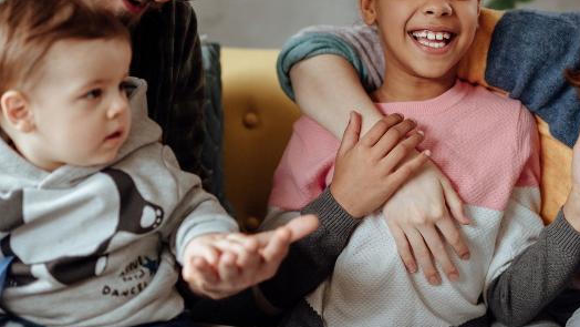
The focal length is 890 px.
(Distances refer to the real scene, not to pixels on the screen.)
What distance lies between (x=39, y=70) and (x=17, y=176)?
0.15 metres

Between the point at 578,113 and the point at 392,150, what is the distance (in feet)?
1.15

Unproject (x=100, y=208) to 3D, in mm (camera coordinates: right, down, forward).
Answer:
(-243, 58, 1171)

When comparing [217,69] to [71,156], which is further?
[217,69]

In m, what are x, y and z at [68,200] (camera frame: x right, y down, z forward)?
(-0.28, 0.05, 1.16)

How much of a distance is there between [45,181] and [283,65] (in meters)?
0.61

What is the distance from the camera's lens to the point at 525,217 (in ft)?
4.93

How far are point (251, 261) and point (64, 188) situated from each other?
0.88 feet

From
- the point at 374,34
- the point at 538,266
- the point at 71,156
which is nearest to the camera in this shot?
the point at 71,156

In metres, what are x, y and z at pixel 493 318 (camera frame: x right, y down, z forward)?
(0.36, 0.27, 1.56)

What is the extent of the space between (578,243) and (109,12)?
0.79m

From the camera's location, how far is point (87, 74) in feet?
3.63

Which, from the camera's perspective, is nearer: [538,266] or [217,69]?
[538,266]

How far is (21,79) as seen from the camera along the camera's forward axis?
3.62ft

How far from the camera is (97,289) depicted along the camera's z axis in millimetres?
1196

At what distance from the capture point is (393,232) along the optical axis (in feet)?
4.70

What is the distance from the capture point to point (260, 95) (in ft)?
6.12

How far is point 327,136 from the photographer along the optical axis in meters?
1.56

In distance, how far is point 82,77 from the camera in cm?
110

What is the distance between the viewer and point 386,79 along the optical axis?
1.60 metres

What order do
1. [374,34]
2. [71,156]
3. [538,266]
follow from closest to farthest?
[71,156] → [538,266] → [374,34]

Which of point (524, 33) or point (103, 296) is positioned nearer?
point (103, 296)

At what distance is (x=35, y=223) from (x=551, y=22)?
94cm
